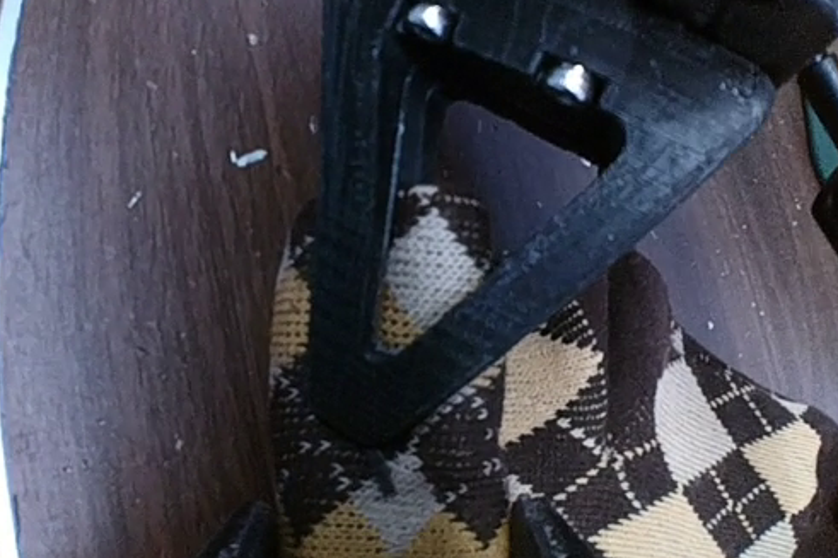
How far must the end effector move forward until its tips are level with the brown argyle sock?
about 2.9 centimeters
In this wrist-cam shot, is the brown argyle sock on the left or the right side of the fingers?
right
